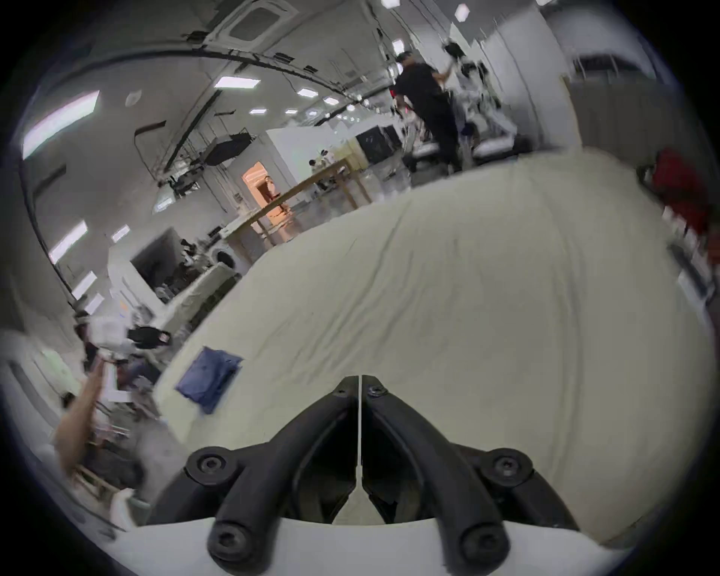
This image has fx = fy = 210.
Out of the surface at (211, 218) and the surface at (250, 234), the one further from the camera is the surface at (211, 218).
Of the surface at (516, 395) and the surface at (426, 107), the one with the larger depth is the surface at (426, 107).
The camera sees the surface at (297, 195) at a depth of 662 centimetres.
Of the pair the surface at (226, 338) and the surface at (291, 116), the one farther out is the surface at (291, 116).
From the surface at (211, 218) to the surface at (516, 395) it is 843 centimetres.
